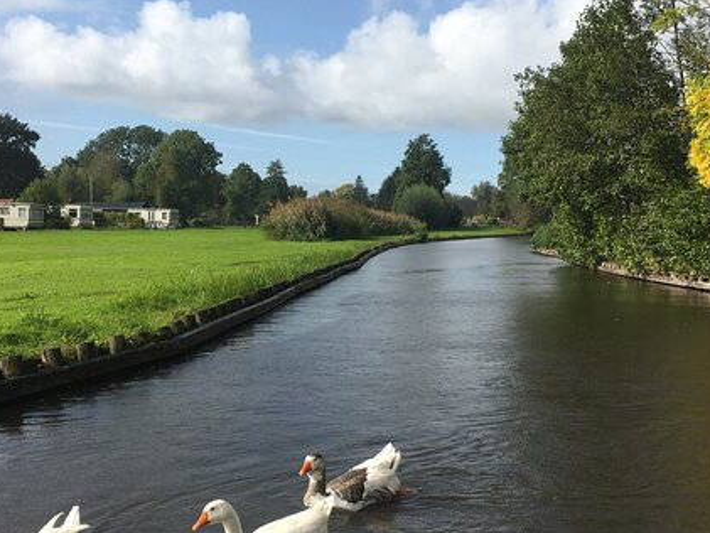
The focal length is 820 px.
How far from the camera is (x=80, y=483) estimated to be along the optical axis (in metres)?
7.32

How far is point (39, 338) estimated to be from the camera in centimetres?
1312

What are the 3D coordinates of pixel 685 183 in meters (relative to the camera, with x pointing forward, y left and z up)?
(31.06, -12.43, 3.14)

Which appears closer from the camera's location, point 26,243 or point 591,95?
point 591,95

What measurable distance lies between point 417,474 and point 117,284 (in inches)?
628

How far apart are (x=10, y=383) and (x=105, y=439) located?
2140 millimetres

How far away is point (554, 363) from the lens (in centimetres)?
1349

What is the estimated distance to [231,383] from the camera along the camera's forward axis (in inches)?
464

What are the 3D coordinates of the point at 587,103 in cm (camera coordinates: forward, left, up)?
(3437, -970, 679)

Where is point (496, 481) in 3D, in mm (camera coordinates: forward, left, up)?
(7458, -1284, -1953)

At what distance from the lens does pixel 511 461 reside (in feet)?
26.4

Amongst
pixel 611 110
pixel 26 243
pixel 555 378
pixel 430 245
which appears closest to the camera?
pixel 555 378

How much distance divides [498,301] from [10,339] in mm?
14803

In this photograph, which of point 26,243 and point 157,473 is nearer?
point 157,473

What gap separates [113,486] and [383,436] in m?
3.05

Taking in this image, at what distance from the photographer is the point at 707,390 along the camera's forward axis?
11282 millimetres

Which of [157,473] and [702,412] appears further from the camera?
[702,412]

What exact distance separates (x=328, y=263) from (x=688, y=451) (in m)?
26.1

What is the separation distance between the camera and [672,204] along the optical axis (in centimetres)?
2828

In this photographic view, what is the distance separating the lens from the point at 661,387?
37.7 feet

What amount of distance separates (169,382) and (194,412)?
1.96m

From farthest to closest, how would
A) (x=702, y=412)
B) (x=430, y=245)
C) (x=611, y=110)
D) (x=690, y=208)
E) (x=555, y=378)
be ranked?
(x=430, y=245)
(x=611, y=110)
(x=690, y=208)
(x=555, y=378)
(x=702, y=412)

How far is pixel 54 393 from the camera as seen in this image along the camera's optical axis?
10.7 m
